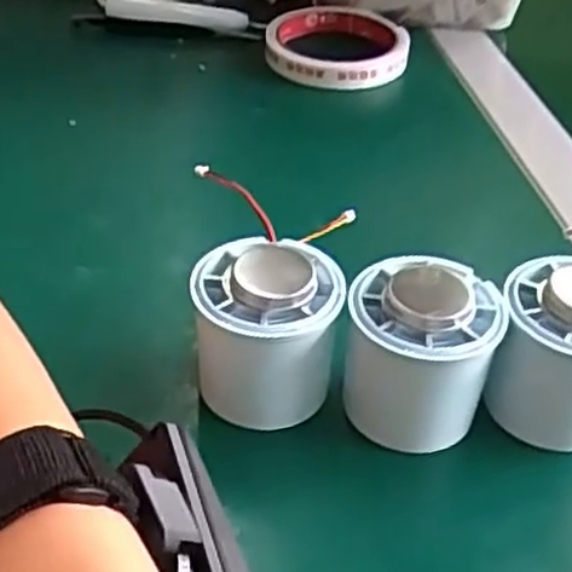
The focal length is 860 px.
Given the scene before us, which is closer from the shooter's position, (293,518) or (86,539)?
(86,539)

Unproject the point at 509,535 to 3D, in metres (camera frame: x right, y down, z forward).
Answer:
(0.077, 0.085, 0.295)

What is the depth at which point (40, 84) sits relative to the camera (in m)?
0.590

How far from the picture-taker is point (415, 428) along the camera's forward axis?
0.314 m

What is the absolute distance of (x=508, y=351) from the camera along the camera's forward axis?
307 millimetres

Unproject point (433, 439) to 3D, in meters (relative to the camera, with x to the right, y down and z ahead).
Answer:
(0.054, 0.057, 0.318)

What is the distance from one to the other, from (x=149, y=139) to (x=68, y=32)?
0.126 metres

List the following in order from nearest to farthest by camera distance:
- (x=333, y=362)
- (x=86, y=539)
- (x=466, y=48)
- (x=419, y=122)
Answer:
1. (x=86, y=539)
2. (x=333, y=362)
3. (x=419, y=122)
4. (x=466, y=48)

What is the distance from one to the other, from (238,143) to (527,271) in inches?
9.83

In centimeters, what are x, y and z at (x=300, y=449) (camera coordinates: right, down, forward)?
(0.6, 6.2, 32.6)

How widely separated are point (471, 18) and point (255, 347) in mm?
406

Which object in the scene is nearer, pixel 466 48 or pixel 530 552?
pixel 530 552

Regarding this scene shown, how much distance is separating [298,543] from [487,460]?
0.079m

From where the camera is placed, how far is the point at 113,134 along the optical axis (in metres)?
0.538

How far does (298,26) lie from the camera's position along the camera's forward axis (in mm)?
599

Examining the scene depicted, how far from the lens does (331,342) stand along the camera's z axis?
0.311m

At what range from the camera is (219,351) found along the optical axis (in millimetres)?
304

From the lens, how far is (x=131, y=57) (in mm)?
587

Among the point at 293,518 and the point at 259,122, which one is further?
the point at 259,122

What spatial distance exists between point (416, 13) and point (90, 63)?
0.751 ft

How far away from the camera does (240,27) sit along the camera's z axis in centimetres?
58.8

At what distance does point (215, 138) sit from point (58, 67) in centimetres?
14.7

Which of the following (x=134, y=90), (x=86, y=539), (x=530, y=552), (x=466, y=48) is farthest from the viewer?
(x=466, y=48)
